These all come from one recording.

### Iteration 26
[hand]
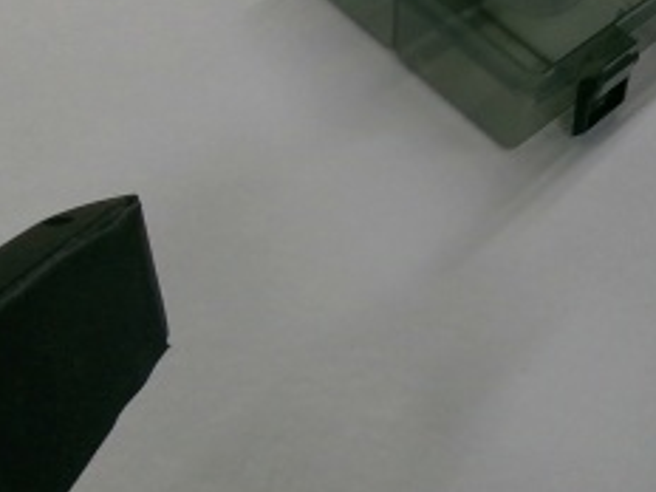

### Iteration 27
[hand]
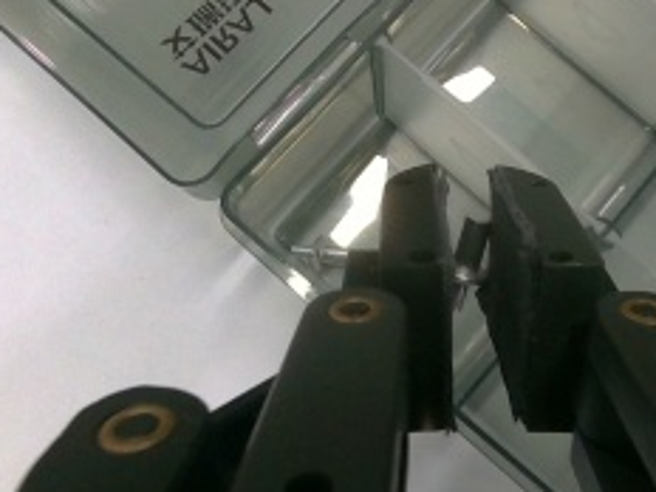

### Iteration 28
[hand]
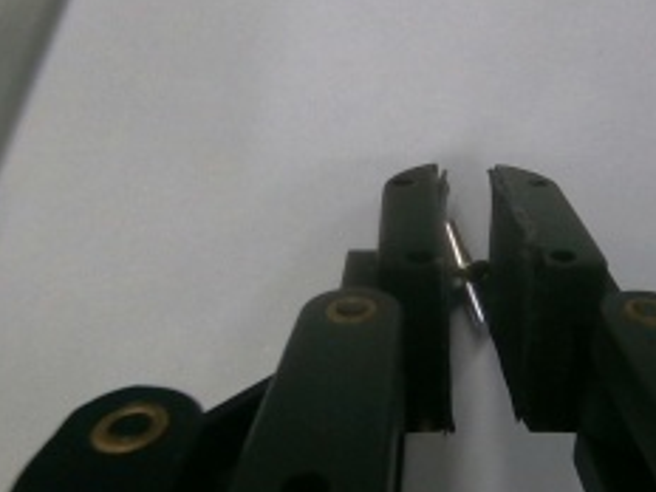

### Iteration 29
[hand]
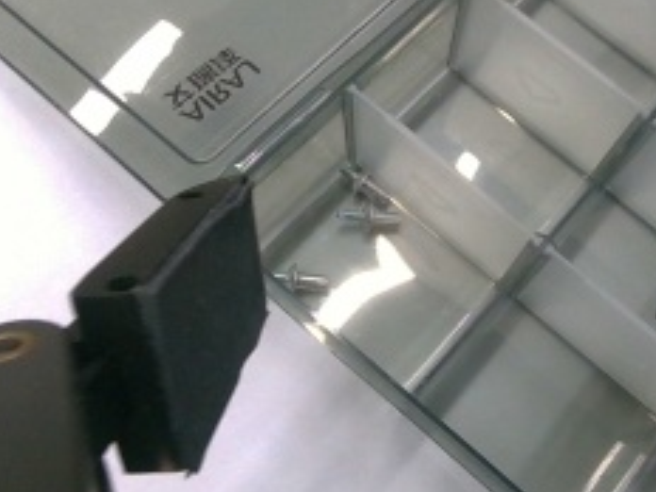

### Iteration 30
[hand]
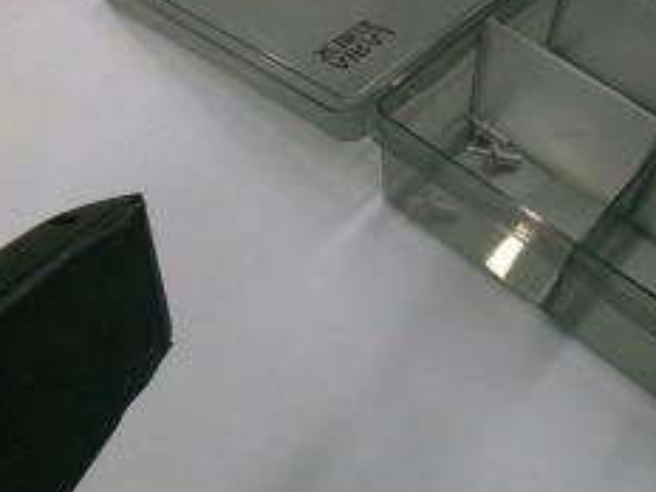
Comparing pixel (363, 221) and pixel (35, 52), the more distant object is pixel (35, 52).
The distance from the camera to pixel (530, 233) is 0.14 metres.
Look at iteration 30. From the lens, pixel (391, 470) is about 0.15 metres away.
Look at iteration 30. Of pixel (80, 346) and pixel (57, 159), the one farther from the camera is pixel (57, 159).
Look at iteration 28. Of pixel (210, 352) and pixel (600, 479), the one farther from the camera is pixel (210, 352).
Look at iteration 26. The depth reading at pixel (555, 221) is 0.21 metres.
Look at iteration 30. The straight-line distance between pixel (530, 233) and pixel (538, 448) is 0.06 metres.
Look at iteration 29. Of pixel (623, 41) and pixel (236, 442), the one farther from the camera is pixel (623, 41).
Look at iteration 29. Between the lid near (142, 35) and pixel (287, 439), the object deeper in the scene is the lid near (142, 35).
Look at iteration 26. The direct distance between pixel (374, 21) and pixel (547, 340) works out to 0.14 metres.
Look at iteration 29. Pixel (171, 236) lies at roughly 0.09 metres from the camera.
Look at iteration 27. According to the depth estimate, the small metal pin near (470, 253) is 0.10 metres from the camera.
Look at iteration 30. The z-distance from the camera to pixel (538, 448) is 0.15 metres.
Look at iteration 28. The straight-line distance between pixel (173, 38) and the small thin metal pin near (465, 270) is 0.07 metres.
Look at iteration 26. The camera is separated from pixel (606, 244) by 0.20 metres.
